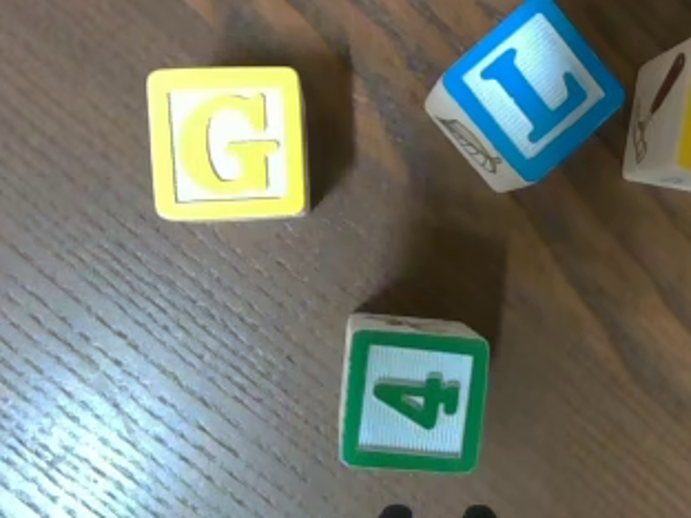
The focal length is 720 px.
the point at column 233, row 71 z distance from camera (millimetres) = 149
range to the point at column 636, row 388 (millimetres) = 183
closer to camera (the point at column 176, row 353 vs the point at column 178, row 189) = point at column 178, row 189
